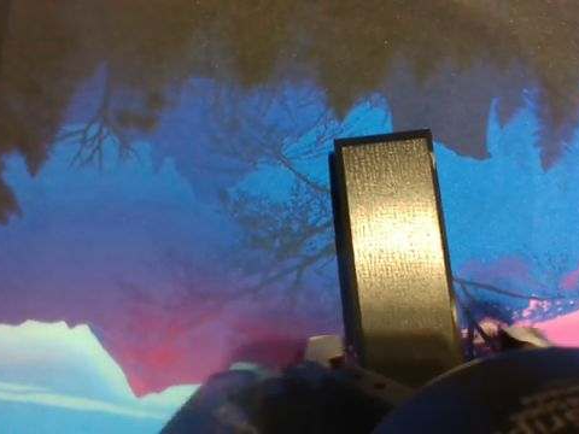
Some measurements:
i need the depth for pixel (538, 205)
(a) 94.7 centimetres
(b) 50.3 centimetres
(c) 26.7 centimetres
c
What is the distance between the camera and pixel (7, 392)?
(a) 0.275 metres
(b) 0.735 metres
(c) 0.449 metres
a
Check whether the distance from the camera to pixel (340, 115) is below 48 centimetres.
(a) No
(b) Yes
b
